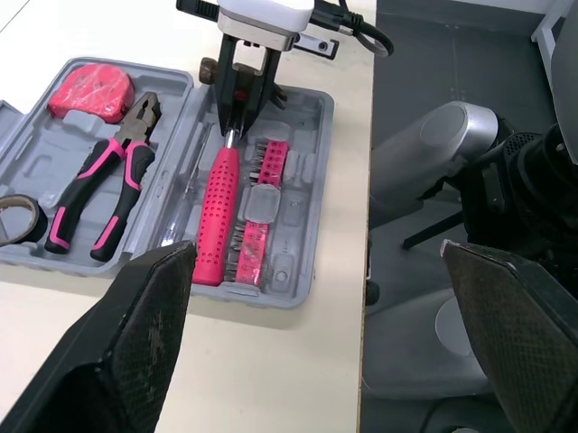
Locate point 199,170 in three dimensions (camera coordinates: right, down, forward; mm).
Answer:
(-70, -36, 275)

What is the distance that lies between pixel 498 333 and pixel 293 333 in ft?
0.567

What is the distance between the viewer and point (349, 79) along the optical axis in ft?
1.183

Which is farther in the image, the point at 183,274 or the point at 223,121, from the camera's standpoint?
the point at 223,121

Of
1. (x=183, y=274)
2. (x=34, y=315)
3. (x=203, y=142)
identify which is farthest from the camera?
(x=203, y=142)

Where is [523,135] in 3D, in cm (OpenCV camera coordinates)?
(20.8, -7.2, 31.3)

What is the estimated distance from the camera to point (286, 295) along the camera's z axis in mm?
242

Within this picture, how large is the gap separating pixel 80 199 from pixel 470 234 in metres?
0.331

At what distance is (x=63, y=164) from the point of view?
0.275 meters

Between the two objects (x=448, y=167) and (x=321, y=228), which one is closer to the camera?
(x=321, y=228)

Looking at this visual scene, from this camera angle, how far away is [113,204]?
26.1 cm

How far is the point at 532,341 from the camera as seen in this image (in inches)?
2.58

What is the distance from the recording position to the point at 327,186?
0.969 ft

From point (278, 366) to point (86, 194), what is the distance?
18.6 centimetres

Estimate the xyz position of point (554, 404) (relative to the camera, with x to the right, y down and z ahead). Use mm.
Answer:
(46, 33, 61)

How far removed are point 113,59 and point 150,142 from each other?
0.345 feet

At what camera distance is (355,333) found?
9.43 inches

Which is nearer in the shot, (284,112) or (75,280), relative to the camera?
(75,280)

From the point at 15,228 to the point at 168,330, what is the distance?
9.37 inches

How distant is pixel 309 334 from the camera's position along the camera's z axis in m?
0.236

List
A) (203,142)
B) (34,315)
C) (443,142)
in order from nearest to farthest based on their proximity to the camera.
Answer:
(34,315)
(203,142)
(443,142)

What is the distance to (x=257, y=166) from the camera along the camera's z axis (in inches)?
11.21

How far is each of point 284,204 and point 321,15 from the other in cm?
13.2
